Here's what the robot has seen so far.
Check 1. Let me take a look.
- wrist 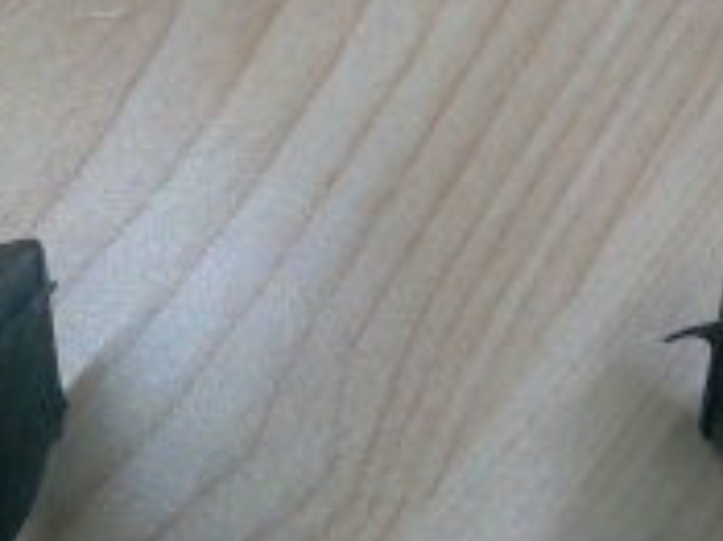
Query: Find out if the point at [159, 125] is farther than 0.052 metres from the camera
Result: yes
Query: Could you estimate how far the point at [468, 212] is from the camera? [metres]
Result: 0.119 metres
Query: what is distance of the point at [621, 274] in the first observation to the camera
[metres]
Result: 0.116 metres
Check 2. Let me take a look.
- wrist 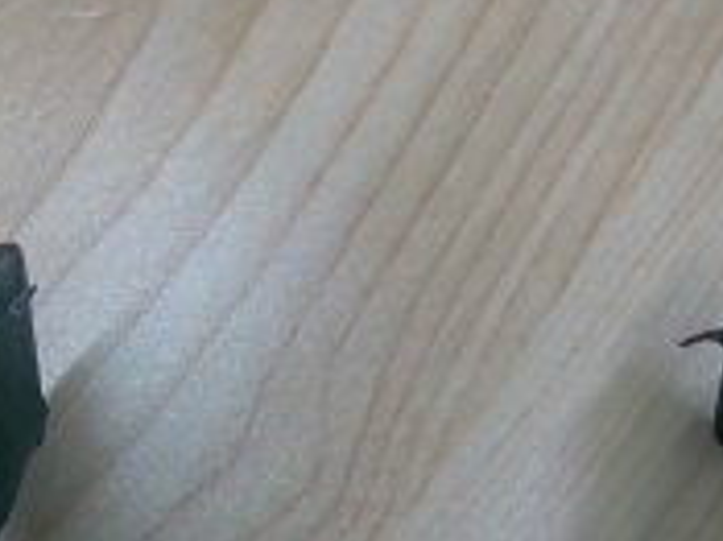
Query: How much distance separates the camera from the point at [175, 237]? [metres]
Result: 0.114 metres
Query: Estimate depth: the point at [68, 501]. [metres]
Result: 0.098 metres
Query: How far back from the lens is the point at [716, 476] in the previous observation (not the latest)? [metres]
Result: 0.104 metres
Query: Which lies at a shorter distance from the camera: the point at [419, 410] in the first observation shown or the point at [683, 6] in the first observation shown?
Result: the point at [419, 410] in the first observation shown
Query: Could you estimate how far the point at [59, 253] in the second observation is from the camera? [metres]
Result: 0.113 metres
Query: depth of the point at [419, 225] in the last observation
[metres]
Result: 0.117 metres
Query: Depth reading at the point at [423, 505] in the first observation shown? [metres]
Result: 0.101 metres
